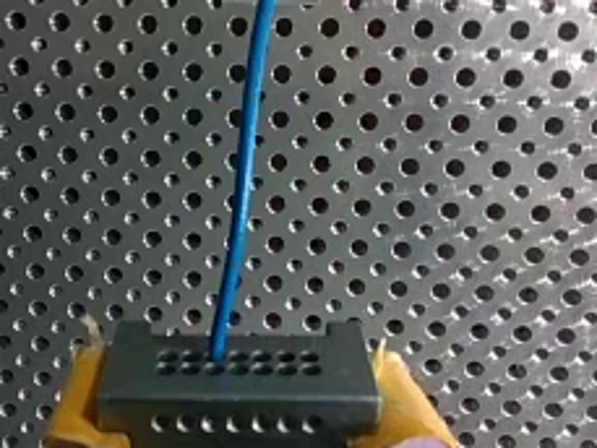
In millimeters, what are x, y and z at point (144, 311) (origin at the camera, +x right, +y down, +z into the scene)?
(-77, 44, 389)

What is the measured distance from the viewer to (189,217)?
0.38 m

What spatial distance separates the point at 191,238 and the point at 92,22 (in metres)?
0.11

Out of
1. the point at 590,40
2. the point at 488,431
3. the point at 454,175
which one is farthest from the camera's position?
the point at 488,431

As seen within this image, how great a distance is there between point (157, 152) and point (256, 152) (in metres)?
0.05

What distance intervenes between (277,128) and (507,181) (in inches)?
4.20

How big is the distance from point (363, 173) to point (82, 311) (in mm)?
157

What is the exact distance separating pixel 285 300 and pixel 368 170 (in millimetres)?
75

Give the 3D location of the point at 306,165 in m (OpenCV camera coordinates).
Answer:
(0.003, -0.027, 0.367)

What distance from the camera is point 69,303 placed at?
0.39 metres

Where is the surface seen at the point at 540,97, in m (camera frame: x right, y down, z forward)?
(0.105, -0.055, 0.359)

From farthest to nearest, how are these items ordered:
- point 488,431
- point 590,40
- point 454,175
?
point 488,431 → point 454,175 → point 590,40

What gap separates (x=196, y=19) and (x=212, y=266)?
0.380ft

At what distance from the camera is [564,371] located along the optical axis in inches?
15.55

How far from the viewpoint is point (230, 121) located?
1.191ft

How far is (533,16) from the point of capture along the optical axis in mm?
349

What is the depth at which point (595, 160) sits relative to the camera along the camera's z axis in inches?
14.40

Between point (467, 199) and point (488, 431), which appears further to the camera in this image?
point (488, 431)

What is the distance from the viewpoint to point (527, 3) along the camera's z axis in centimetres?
34.7

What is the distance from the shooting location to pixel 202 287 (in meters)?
0.38

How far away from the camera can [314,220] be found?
374 millimetres

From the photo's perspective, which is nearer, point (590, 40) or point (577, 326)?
point (590, 40)

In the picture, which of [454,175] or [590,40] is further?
[454,175]
